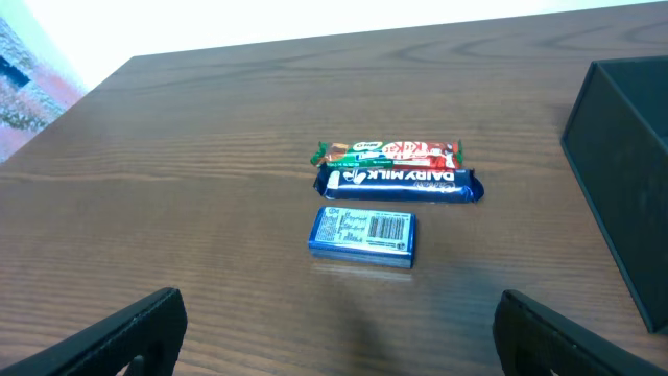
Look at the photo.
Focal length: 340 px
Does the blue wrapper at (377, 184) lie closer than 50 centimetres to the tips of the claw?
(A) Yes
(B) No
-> (A)
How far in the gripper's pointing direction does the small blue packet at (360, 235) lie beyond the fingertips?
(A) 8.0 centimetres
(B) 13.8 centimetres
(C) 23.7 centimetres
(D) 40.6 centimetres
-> (B)
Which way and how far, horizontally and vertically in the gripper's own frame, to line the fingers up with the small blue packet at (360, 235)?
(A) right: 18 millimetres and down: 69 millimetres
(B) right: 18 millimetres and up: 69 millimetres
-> (A)
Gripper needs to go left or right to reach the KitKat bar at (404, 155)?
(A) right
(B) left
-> (A)
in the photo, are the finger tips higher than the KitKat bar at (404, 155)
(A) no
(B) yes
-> (A)
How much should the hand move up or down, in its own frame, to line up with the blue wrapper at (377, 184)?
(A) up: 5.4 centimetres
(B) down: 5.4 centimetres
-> (B)
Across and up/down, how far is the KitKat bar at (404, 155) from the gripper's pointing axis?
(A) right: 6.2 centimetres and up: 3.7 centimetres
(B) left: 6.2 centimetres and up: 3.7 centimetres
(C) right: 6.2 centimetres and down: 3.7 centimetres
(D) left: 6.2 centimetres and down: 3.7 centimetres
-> (C)
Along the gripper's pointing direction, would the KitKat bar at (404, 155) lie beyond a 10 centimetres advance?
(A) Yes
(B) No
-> (A)
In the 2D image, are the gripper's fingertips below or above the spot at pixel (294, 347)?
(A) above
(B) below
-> (A)
